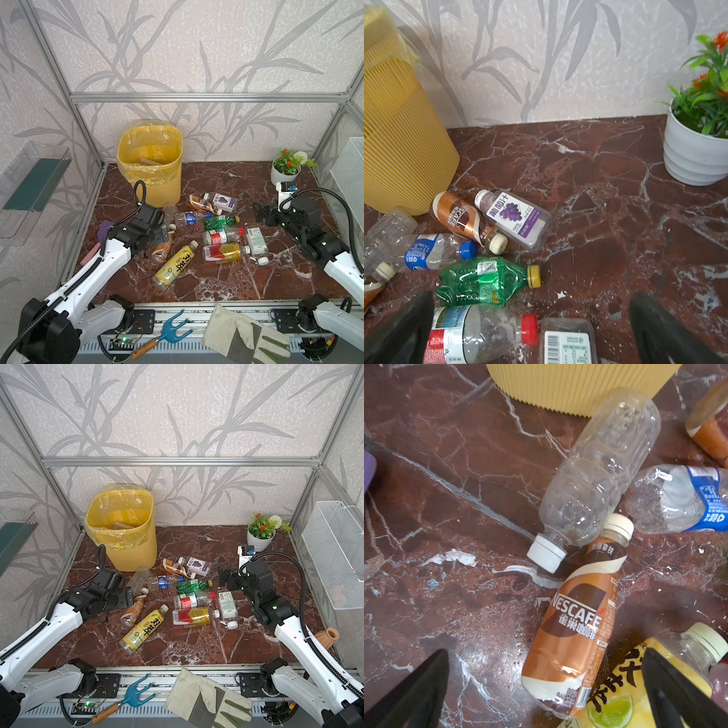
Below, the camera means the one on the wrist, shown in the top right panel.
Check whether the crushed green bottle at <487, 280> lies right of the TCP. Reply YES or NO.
NO

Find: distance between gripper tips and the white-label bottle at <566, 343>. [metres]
0.200 m

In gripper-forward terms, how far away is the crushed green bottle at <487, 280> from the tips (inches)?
6.1 in

